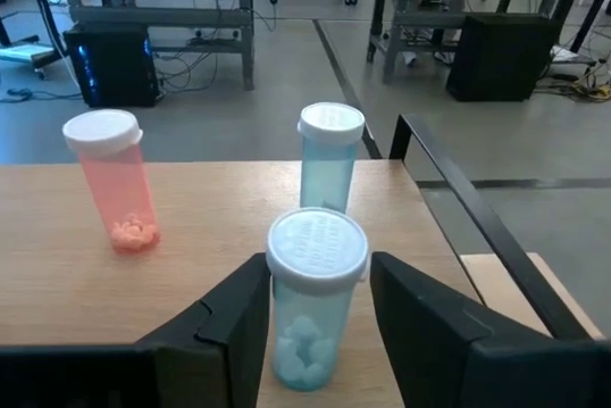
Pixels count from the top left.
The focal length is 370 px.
> Which of the orange-red bottle at x=116, y=180 or the white cap at x=316, y=246 would a right-to-left scan of the image pass over first?
The white cap
> Does moving the orange-red bottle at x=116, y=180 to the image centre require decreasing its x-coordinate?
No
> Does reaching the orange-red bottle at x=116, y=180 with the camera take a longer move than reaching the white cap at x=316, y=246?
Yes
